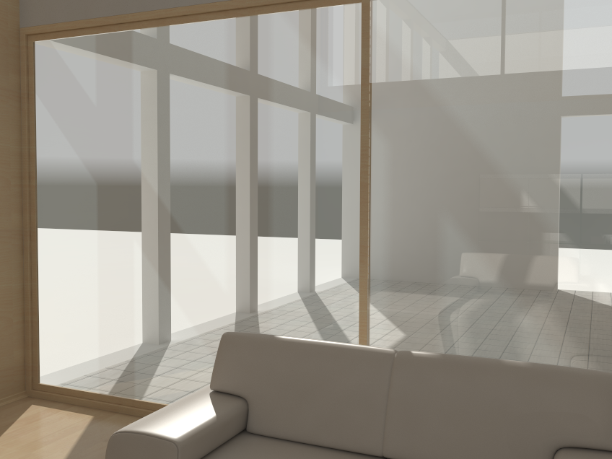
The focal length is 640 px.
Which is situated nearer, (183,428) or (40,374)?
(183,428)

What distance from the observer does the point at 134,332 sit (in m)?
4.40

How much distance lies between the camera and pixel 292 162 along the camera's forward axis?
3.83 metres

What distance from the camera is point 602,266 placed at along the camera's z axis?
3117 millimetres

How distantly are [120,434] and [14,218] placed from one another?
8.65 ft

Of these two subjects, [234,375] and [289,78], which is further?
[289,78]

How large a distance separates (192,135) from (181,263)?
837 millimetres

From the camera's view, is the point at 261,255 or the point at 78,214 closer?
the point at 261,255

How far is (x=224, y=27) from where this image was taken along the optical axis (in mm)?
3975

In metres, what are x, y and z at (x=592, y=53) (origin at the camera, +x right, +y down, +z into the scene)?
(1.40, -0.86, 3.09)

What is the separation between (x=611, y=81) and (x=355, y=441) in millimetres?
2079

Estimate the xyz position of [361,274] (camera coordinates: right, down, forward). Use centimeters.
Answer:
(32, 26, 365)

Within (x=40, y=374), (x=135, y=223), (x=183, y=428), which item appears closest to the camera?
(x=183, y=428)

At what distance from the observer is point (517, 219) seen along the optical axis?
10.7 ft

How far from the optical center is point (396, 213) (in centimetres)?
355

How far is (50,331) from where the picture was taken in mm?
4722

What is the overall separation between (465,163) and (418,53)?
0.66 m

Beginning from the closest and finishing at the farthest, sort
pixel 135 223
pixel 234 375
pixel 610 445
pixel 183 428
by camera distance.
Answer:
1. pixel 610 445
2. pixel 183 428
3. pixel 234 375
4. pixel 135 223

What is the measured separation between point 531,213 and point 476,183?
32 cm

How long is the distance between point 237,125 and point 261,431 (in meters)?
1.91

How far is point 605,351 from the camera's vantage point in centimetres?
314

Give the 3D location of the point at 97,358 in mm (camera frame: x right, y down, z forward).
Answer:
(-1461, 904, 4545)

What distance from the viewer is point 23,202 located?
15.5ft
